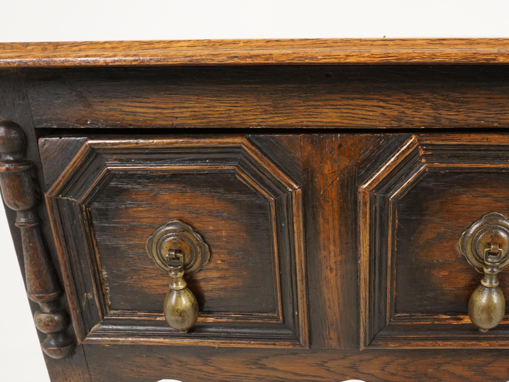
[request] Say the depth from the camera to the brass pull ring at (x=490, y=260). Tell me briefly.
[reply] 580 mm or so.
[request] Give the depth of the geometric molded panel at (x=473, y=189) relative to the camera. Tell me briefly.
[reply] 581 mm from the camera.
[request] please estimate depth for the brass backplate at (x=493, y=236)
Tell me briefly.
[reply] Roughly 584 mm.
